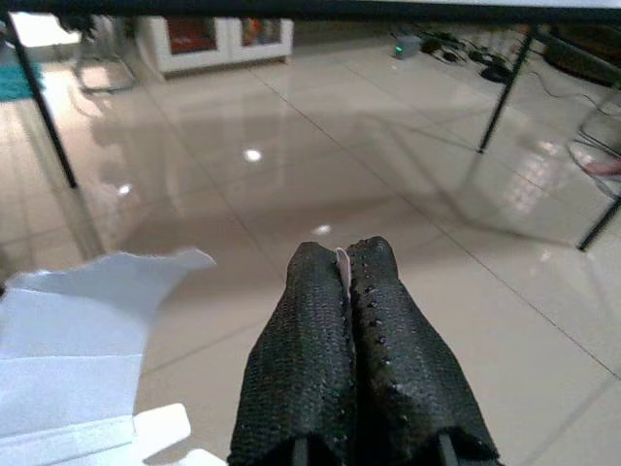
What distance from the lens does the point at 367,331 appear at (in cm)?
6.4

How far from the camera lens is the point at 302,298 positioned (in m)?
0.067

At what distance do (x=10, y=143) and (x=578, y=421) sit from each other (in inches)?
72.87

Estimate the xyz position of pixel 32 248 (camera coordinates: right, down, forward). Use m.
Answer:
(-0.748, 0.050, 1.049)

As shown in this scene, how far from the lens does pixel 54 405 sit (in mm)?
124

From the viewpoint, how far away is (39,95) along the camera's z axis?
1015 mm

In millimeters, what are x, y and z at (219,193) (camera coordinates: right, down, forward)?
(-289, -115, 1256)

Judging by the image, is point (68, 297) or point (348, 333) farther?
point (68, 297)

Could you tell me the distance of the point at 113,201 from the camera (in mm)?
1195

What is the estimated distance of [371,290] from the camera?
7.2 centimetres

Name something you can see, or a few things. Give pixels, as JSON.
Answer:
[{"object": "carton", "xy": [88, 341]}]

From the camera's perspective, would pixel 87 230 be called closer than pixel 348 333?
No

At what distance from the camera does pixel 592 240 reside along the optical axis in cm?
116.1

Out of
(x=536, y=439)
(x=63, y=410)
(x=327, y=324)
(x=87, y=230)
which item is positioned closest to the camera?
(x=327, y=324)

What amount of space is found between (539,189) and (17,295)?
158.1cm

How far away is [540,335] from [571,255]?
34.6 centimetres

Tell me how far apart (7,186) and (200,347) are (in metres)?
0.853

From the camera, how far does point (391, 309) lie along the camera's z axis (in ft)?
0.218
